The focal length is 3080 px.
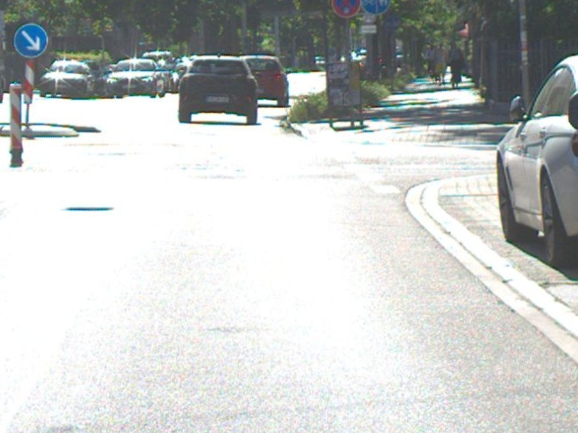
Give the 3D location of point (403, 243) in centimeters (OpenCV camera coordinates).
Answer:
(89, 21, 2412)

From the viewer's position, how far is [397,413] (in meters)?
13.0

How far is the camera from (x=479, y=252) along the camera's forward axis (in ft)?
75.4

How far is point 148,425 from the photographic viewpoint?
12510 mm

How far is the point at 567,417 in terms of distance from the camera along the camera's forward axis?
12876 mm

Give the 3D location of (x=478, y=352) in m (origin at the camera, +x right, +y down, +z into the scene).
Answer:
(0.95, 0.68, 15.54)

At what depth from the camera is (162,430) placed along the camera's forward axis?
12.5 meters

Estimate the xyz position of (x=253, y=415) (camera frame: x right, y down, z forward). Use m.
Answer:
(-0.15, 0.82, 12.89)

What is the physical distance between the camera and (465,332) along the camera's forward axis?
16581 millimetres

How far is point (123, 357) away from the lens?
15158 mm

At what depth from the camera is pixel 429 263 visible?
21.7 m

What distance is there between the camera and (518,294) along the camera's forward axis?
1926 centimetres
